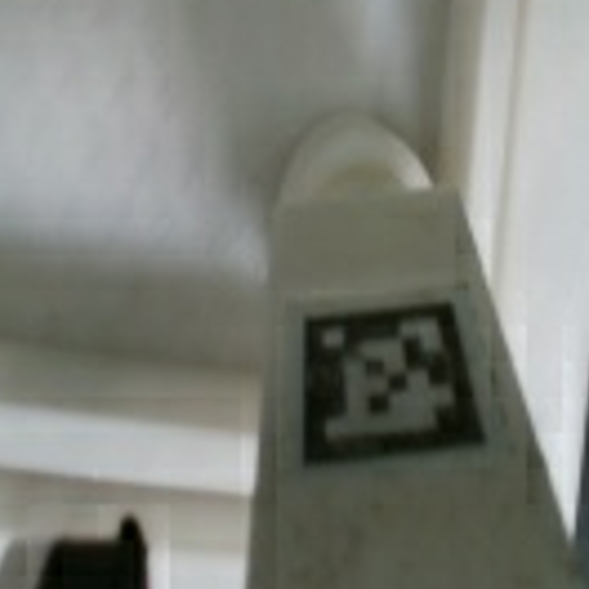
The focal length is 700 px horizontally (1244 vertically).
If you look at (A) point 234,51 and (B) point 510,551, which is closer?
(B) point 510,551

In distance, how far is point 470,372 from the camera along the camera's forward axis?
83 mm

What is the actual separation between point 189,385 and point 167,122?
32mm

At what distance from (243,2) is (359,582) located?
0.10 metres

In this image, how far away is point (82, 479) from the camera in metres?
0.13

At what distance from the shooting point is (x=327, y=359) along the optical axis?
0.09 meters

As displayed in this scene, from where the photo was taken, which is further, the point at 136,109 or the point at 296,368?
the point at 136,109

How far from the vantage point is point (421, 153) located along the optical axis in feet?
0.51

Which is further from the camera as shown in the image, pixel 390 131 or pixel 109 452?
pixel 390 131

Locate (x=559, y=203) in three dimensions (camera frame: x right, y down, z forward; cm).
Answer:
(5.1, -1.0, 13.3)

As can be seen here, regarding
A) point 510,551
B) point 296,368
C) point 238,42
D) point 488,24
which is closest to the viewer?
point 510,551

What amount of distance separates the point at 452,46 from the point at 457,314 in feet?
0.23

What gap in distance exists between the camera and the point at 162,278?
0.15 m

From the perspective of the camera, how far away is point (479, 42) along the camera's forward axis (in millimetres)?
131

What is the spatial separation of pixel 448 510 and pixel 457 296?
2.6 cm

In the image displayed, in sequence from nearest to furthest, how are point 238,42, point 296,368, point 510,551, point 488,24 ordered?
point 510,551
point 296,368
point 488,24
point 238,42

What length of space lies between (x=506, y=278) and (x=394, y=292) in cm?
4.8

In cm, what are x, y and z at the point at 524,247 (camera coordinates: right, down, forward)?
(4.5, -0.5, 13.4)

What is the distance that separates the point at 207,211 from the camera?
0.503 ft

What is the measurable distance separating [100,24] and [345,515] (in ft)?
0.32

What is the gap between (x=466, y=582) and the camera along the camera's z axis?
0.07 m

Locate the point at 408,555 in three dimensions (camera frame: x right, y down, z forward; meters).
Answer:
(0.011, 0.014, 0.068)

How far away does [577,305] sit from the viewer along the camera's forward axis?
5.34 inches
